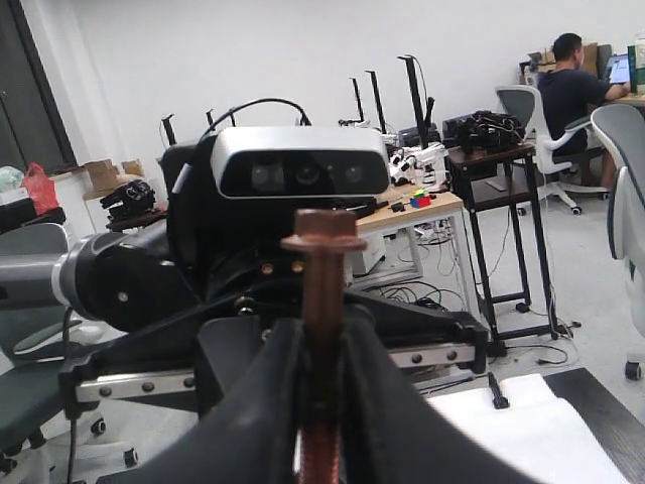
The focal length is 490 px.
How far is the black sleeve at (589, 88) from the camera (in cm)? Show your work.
Physical span: about 18.4 cm
Edges: (578, 83), (603, 95)
Apparent span = sqrt((603 - 578)^2 + (95 - 83)^2) = 28 px
Depth = focal length * physical span / apparent span = 490 * 18.4 / 28 = 322.0 cm
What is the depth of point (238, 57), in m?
4.81
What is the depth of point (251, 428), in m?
0.07
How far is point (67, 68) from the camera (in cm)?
469.4
